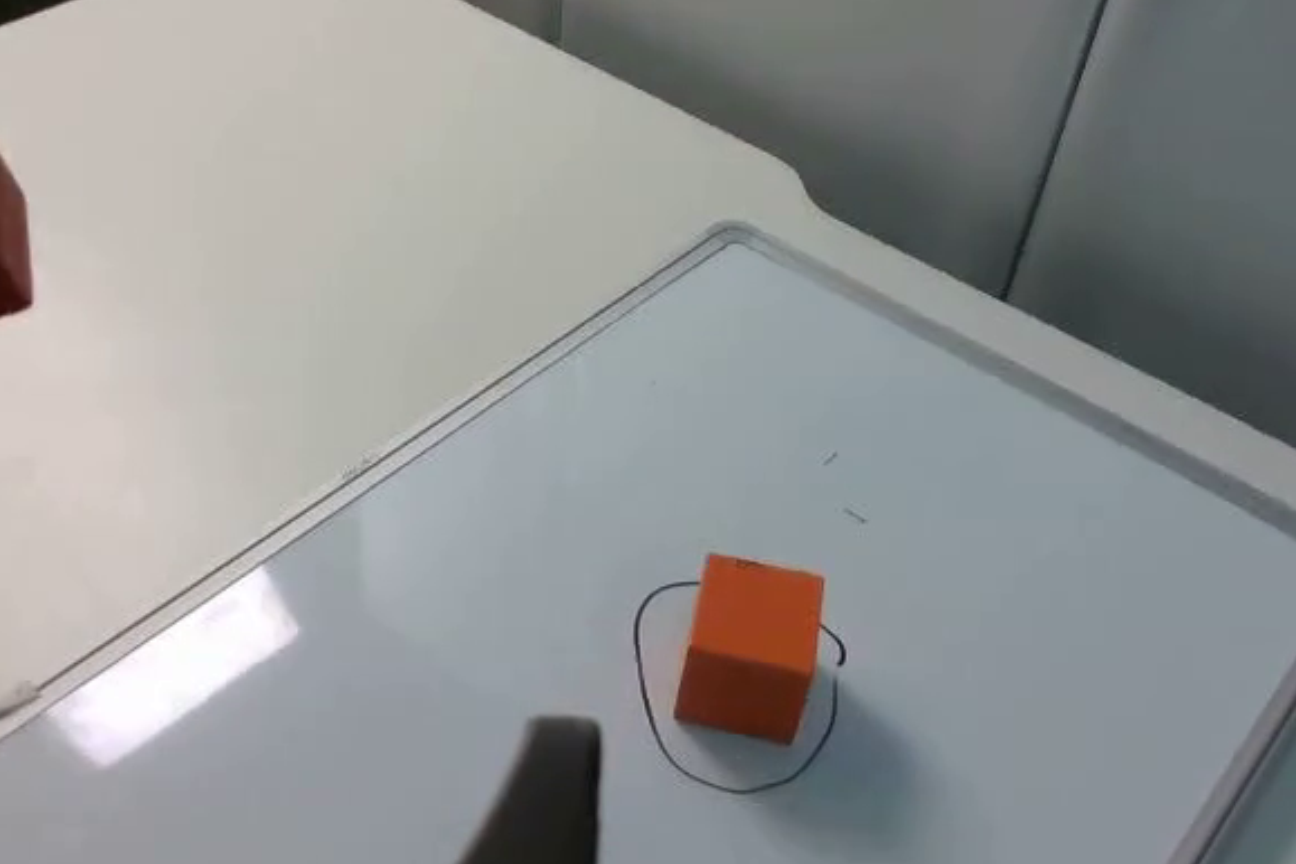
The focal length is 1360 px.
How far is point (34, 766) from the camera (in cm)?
52.8
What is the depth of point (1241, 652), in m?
0.601
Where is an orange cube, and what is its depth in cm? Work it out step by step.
Location: (750, 659)
Edges: (736, 731), (769, 565)
Size in the image = sqrt((769 - 736)^2 + (731 - 565)^2) = 169 px
Actual size ≈ 6.8 cm
Depth = focal length * actual size / size in the image = 1360 * 6.8 / 169 = 54.7 cm
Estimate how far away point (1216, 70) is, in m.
0.710
